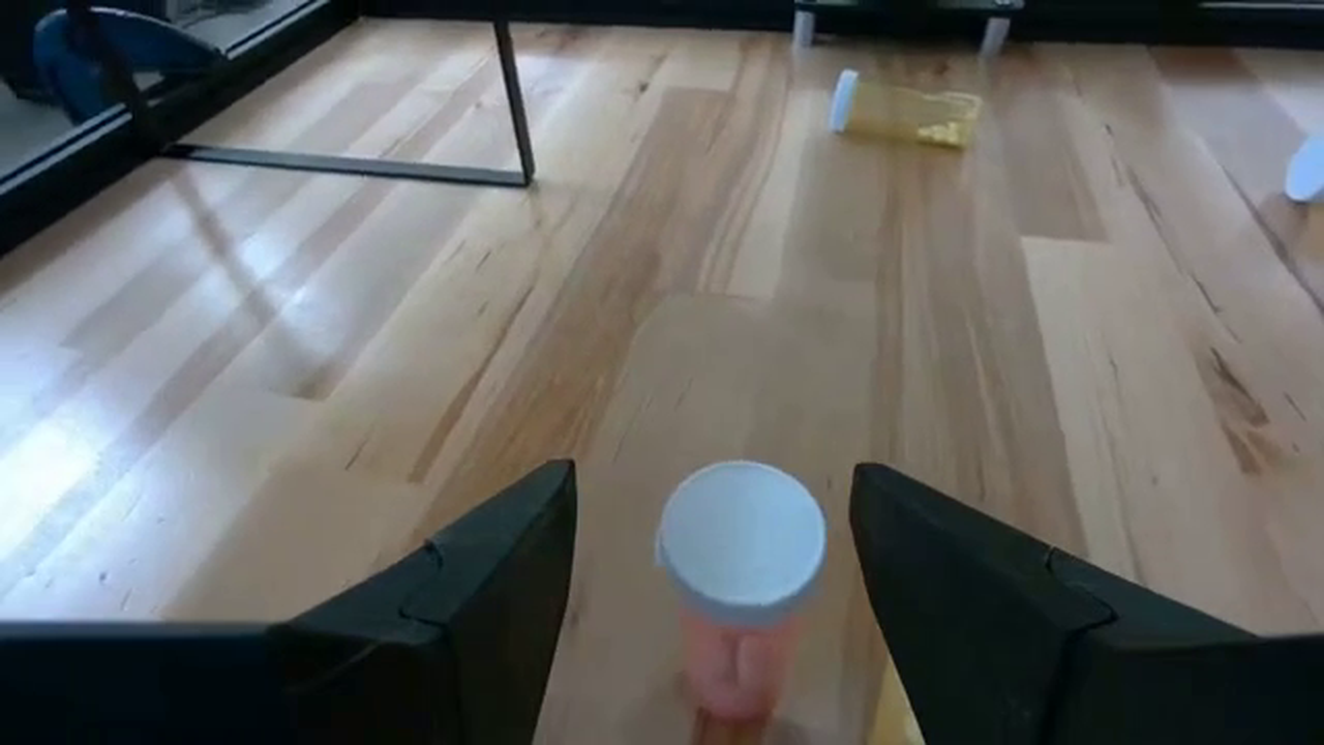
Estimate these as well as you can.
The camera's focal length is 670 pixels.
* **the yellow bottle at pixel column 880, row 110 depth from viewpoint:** 0.31 m
